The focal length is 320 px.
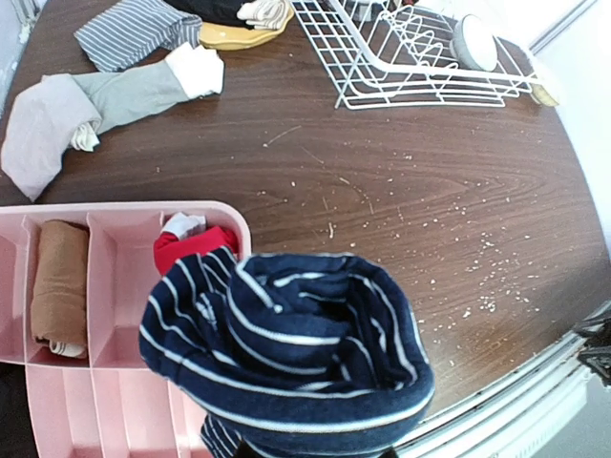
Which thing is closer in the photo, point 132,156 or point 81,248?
point 81,248

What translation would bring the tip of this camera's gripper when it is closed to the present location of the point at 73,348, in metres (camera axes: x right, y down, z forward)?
(-0.177, 0.028, 0.085)

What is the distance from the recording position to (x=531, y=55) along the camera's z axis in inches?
26.79

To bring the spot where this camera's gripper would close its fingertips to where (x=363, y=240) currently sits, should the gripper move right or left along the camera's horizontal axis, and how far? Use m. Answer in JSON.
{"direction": "right", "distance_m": 0.052}

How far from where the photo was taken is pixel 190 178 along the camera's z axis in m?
0.308

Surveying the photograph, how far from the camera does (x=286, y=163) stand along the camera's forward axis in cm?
34.4

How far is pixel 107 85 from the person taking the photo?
0.285 metres

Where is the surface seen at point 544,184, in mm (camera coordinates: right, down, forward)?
(436, -101, 497)

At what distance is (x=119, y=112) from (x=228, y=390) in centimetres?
34.3

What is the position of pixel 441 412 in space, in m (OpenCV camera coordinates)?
(0.149, 0.205, 0.319)

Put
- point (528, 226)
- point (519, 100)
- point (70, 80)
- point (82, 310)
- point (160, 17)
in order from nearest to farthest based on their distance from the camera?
point (82, 310) → point (70, 80) → point (160, 17) → point (528, 226) → point (519, 100)

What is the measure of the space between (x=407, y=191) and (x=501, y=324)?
0.226 metres

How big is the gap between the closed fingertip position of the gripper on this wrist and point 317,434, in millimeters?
36

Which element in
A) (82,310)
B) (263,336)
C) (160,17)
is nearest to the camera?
(263,336)

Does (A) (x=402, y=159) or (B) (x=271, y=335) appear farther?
(A) (x=402, y=159)

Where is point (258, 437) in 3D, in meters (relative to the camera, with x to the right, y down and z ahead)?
(-0.012, 0.043, 0.060)

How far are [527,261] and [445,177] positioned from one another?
19.4cm

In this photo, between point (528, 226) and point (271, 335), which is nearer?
point (271, 335)

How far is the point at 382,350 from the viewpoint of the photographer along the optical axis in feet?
0.259

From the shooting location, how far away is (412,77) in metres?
0.452

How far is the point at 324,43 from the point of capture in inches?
16.36

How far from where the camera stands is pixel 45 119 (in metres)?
0.239

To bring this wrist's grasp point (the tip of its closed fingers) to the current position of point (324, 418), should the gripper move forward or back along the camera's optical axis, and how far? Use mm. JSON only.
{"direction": "back", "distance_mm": 34}

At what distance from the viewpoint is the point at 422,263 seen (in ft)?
1.188

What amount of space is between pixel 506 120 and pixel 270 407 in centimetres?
63.9

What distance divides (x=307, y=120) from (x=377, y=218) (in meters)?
0.142

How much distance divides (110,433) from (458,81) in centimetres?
68.3
